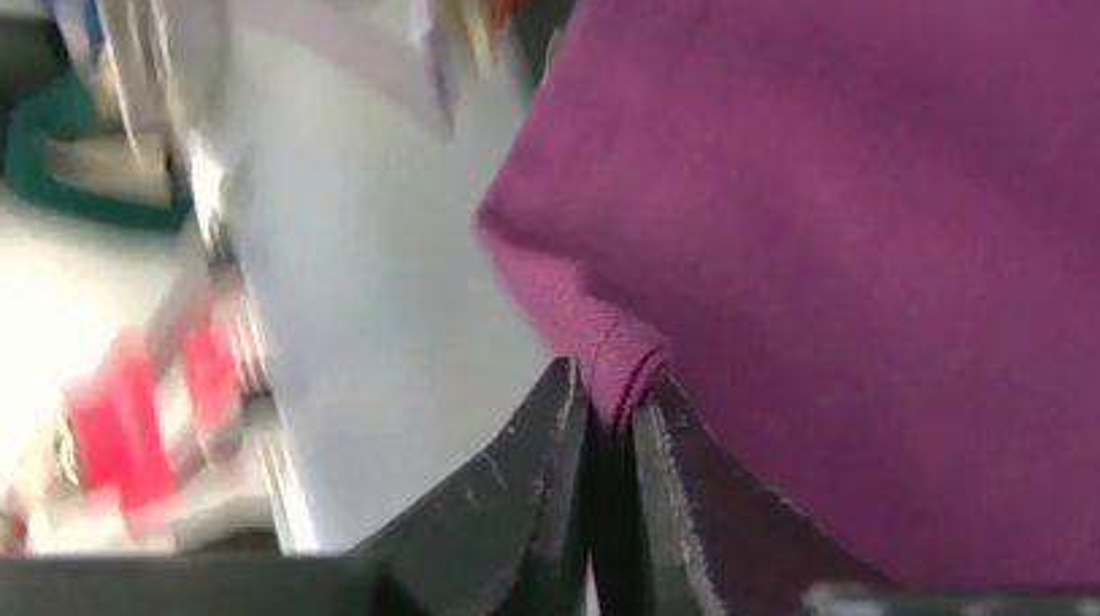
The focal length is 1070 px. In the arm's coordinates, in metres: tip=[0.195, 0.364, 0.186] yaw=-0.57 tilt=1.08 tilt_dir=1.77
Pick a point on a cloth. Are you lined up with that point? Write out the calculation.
Cloth: at (1058, 47)
Spot straight below the gripper: (976, 294)
Error right in the image ≈ -0.002 m
Error up in the image ≈ 0.046 m
Image right, in the arm's axes = (cos(yaw), sin(yaw)) = (cos(-0.57), sin(-0.57)) = (0.842, -0.540)
Image up, in the arm's axes = (-sin(yaw), cos(yaw)) = (0.540, 0.842)
Move = error right * image right + error up * image up = -0.002 * (0.842, -0.540) + 0.046 * (0.540, 0.842) = (0.023, 0.040) m
Goal = tip + move = (0.195, 0.364) + (0.023, 0.040) = (0.218, 0.404) m
Distance to move = sqrt(0.023^2 + 0.040^2) = 0.046 m
Lined up (within 0.02 m)? 0.046 >= 0.02, so no
